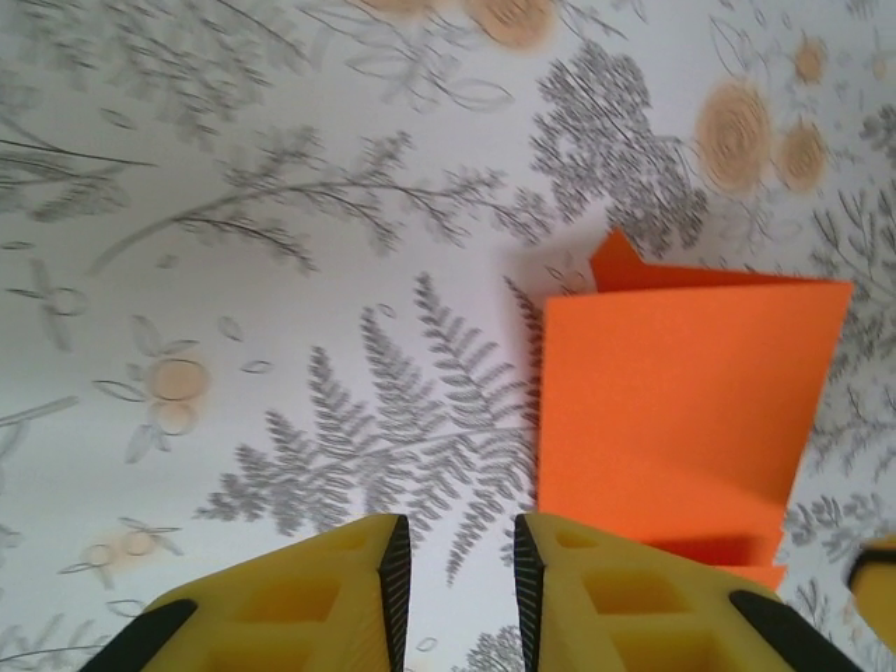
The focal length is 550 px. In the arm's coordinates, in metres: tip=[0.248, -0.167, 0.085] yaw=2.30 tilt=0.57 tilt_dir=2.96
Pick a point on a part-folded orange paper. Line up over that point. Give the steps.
Part-folded orange paper: pixel (682, 384)
Spot straight below the gripper: (348, 430)
Offset right in the picture: about 0.101 m
Offset up in the picture: about 0.009 m
Picture right, in the arm's axes = (cos(yaw), sin(yaw)) = (cos(2.30), sin(2.30)) = (-0.666, 0.746)
Picture up, in the arm's axes = (-sin(yaw), cos(yaw)) = (-0.746, -0.666)
Move = offset right * picture right + offset up * picture up = 0.101 * (-0.666, 0.746) + 0.009 * (-0.746, -0.666) = (-0.074, 0.069) m
Goal = tip + move = (0.248, -0.167) + (-0.074, 0.069) = (0.174, -0.098) m
Length of the move = sqrt((-0.074)^2 + 0.069^2) = 0.101 m
Lined up already (within 0.02 m)? 0.101 >= 0.02, so no
